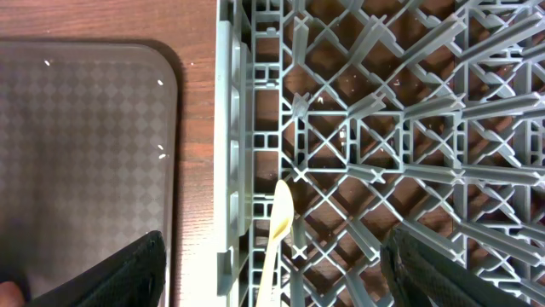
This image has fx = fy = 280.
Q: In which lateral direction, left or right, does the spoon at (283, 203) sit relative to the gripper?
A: Right.
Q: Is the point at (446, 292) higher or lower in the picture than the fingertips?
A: Lower.
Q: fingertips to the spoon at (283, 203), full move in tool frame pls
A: Right 11 mm, down 76 mm, forward 139 mm.
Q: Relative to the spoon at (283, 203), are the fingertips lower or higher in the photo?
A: Lower.
